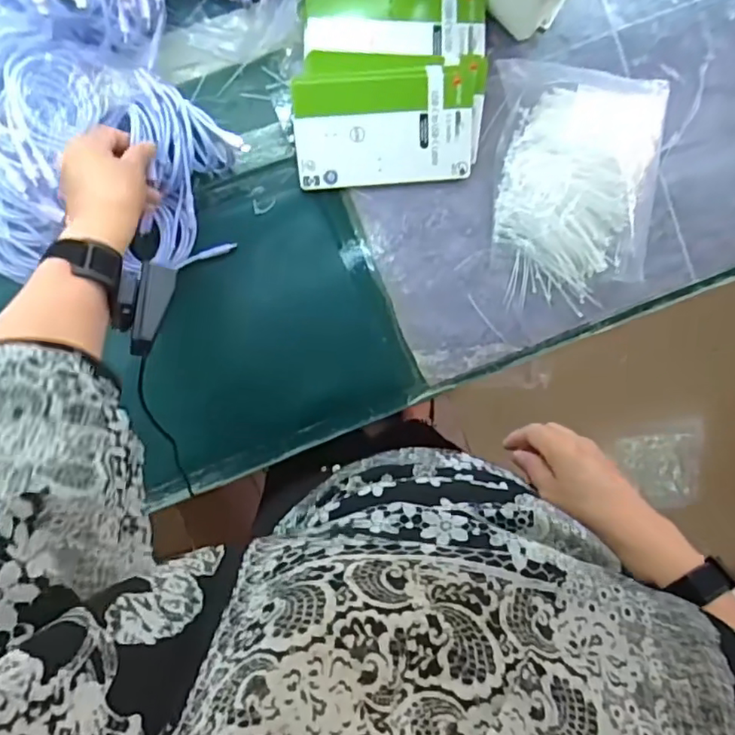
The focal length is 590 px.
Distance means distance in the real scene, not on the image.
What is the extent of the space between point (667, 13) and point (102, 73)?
1.982ft

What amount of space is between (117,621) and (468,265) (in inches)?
20.73

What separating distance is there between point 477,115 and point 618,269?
0.229 metres

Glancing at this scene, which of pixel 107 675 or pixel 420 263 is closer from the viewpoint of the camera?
pixel 107 675

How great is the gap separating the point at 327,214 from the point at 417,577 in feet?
1.578

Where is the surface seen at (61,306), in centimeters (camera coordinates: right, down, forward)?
(-20.9, -4.1, 40.2)

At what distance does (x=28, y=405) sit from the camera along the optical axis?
29.1 cm

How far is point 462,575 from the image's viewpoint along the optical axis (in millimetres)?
245

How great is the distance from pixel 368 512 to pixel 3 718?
201 mm

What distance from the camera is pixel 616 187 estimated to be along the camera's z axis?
0.628 meters

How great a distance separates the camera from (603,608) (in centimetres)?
24.4

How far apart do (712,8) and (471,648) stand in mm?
751

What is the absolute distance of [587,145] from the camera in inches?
25.18

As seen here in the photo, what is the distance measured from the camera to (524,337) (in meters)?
0.669

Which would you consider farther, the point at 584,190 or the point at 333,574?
the point at 584,190

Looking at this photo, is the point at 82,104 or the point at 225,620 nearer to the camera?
the point at 225,620

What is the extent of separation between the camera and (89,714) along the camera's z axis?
0.606 ft

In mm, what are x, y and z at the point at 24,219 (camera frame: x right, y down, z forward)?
(-320, -138, 549)

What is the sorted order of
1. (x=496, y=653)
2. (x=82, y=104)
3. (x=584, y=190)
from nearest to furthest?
(x=496, y=653), (x=82, y=104), (x=584, y=190)

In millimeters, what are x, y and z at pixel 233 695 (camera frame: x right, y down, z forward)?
(-42, 104, 187)

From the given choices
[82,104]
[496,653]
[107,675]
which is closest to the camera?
[107,675]

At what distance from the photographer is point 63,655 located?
0.192m

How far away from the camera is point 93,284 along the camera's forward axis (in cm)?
42.3
